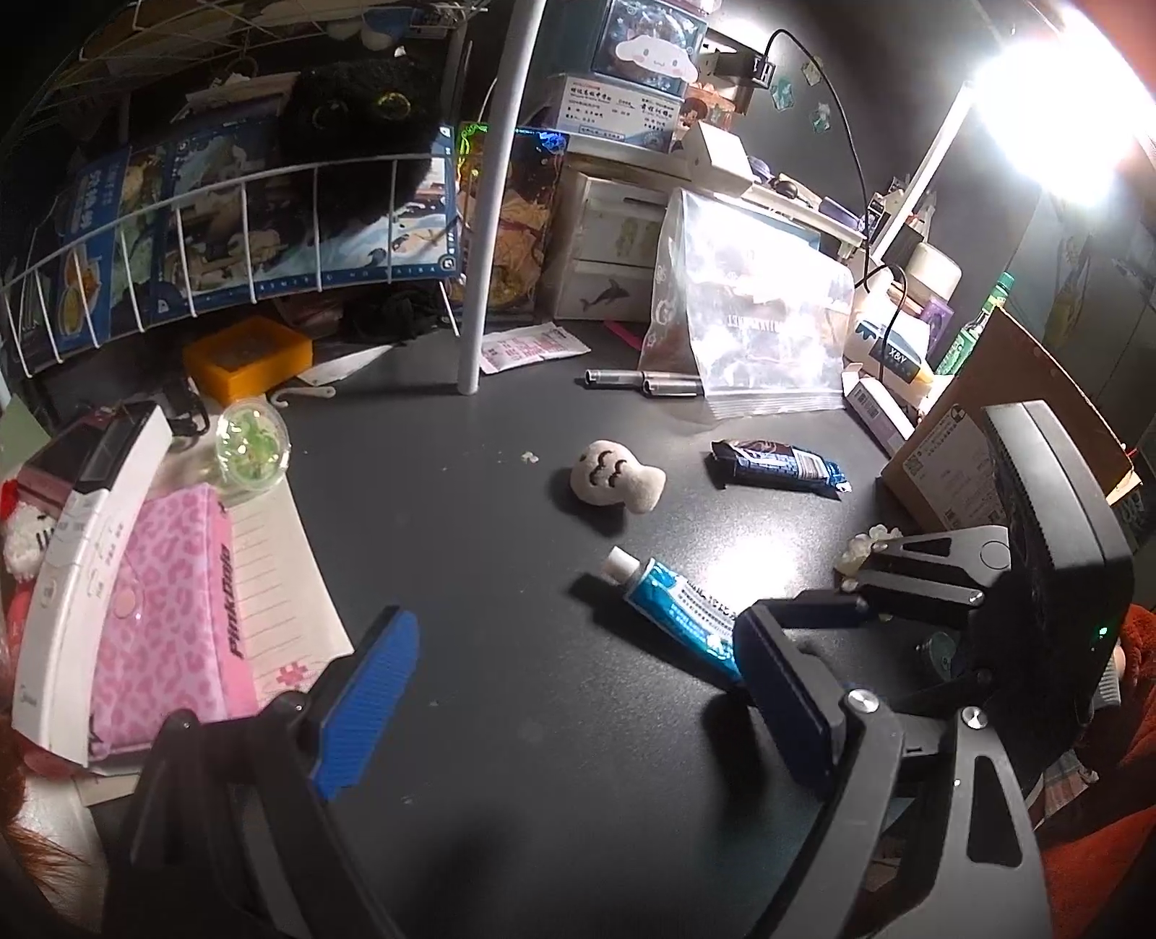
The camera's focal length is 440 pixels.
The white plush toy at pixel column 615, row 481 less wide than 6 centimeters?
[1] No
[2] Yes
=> 2
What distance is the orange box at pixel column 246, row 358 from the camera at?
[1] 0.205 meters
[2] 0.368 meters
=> 1
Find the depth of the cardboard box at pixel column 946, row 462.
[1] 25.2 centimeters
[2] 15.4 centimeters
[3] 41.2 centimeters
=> 1
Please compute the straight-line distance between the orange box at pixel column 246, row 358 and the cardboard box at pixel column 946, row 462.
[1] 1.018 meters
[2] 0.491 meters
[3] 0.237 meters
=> 2
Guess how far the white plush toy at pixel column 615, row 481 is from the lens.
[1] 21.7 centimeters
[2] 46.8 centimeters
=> 1
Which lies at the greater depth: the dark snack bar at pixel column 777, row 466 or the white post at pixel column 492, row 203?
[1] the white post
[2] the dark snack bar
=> 2
